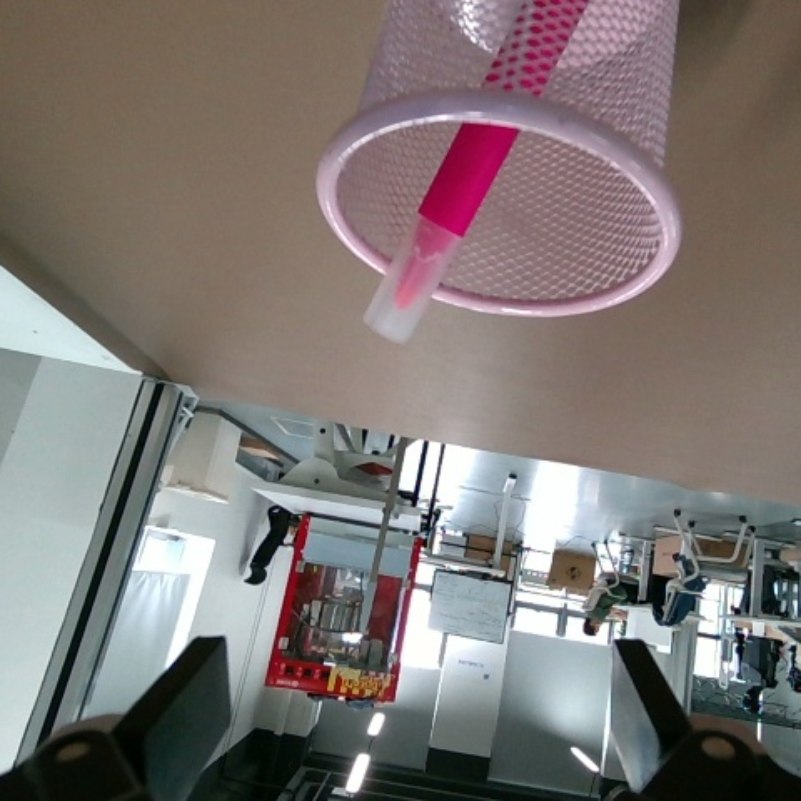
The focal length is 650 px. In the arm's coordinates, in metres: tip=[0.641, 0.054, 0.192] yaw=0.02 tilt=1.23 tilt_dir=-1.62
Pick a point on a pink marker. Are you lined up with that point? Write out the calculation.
Pink marker: pixel (531, 50)
Going straight down, the gripper lands at: (496, 246)
Error right in the picture ~ 0.003 m
Error up in the picture ~ 0.074 m
Picture right, in the arm's axes = (cos(yaw), sin(yaw)) = (cos(0.02), sin(0.02)) = (1.000, 0.020)
Picture up, in the arm's axes = (-sin(yaw), cos(yaw)) = (-0.020, 1.000)
Move = error right * picture right + error up * picture up = 0.003 * (1.000, 0.020) + 0.074 * (-0.020, 1.000) = (0.002, 0.074) m
Goal = tip + move = (0.641, 0.054) + (0.002, 0.074) = (0.643, 0.128) m
Length of the move = sqrt(0.002**2 + 0.074**2) = 0.074 m
Lined up (within 0.02 m)? 0.074 >= 0.02, so no
